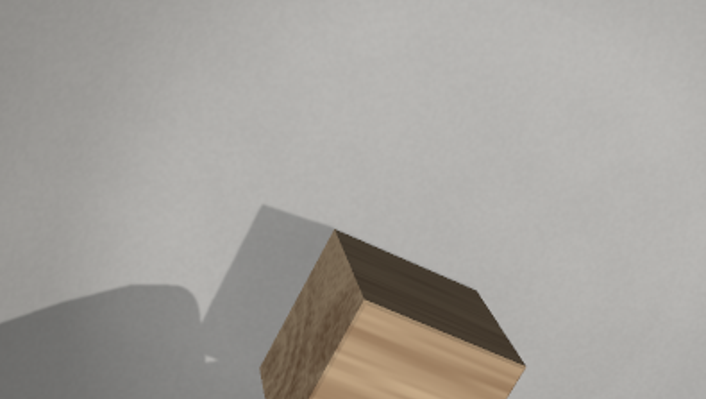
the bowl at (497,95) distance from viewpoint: 14.6 cm.
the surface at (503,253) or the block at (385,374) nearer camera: The block at (385,374).
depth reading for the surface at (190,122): 14.0 cm.
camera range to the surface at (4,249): 13.0 cm.
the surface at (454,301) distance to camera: 14.5 cm.
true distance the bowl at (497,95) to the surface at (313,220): 3.0 cm.
